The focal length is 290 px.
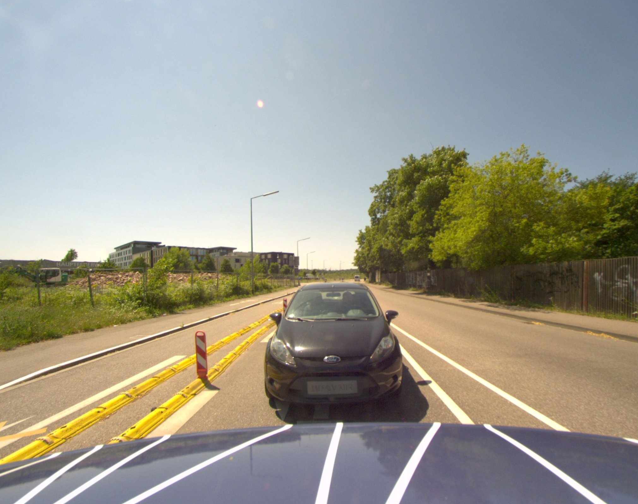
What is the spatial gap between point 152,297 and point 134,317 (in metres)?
1.80

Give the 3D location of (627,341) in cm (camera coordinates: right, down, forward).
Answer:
(769, 220, 641)

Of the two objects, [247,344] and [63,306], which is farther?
[63,306]

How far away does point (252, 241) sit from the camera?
82.1 feet

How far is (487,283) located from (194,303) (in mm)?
16626

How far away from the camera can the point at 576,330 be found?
25.7 feet

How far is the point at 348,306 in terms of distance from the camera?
196 inches

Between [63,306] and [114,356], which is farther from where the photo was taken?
[63,306]

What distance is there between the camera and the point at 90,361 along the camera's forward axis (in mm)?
6080

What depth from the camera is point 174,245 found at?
69.7m

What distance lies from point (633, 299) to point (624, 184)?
186ft

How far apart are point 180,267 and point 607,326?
69.1 metres

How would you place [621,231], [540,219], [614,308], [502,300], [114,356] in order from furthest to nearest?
[621,231]
[502,300]
[540,219]
[614,308]
[114,356]

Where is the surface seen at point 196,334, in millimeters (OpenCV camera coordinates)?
(-3798, 2602, 9142)

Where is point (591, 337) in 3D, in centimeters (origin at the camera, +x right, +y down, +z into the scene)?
(755, 235, 721)

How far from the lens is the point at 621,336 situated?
688cm

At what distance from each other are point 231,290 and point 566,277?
19.6 meters

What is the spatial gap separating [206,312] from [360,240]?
51095 millimetres

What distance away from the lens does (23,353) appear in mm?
6984

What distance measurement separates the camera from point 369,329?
388cm

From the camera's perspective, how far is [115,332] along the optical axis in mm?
9185

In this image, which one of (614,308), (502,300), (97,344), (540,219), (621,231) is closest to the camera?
(97,344)

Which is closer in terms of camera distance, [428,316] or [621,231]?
[428,316]
